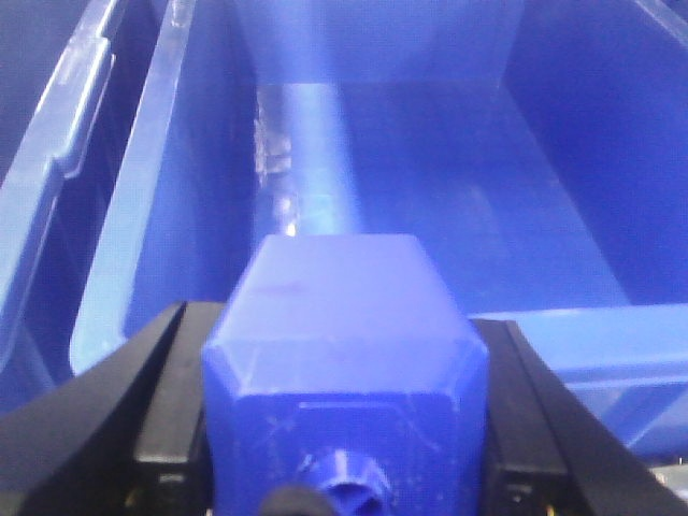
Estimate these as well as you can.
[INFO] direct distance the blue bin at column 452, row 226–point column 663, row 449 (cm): 22.0
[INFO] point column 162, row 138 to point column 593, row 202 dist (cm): 35.7
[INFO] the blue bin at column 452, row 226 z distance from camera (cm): 46.1
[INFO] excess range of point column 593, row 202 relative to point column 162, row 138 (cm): 18.6
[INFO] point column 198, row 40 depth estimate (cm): 37.5
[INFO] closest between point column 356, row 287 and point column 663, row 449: point column 356, row 287
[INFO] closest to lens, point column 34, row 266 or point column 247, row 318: point column 247, row 318
